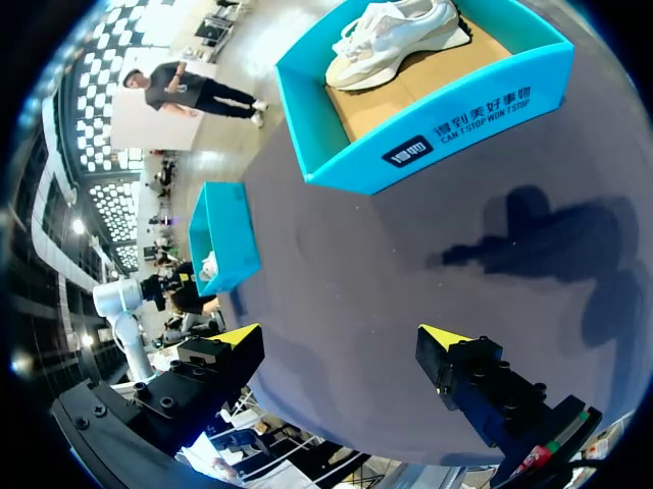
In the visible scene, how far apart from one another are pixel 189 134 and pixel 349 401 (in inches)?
255.68

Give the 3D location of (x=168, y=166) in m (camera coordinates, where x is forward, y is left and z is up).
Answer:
(5.234, 5.965, 2.917)

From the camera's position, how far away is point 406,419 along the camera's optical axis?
335 millimetres

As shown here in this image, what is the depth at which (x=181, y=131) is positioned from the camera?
381.4 centimetres

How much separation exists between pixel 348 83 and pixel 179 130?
20.187 ft

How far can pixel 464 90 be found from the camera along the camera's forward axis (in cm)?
12.6

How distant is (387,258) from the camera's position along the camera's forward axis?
0.344 metres

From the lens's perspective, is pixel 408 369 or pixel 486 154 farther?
pixel 408 369

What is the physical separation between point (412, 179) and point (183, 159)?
7616mm

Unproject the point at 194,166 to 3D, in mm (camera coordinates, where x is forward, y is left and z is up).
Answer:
(4119, 3632, 2085)

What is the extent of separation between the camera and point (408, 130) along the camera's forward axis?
18.5 centimetres

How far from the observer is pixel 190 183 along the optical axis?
428.6 cm

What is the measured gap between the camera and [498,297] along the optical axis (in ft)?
0.765

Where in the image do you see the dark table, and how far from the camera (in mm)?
(408, 265), 321 mm

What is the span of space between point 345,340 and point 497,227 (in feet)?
1.157

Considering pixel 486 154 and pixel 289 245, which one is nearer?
pixel 486 154

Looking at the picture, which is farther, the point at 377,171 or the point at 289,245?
the point at 289,245

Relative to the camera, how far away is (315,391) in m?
0.517
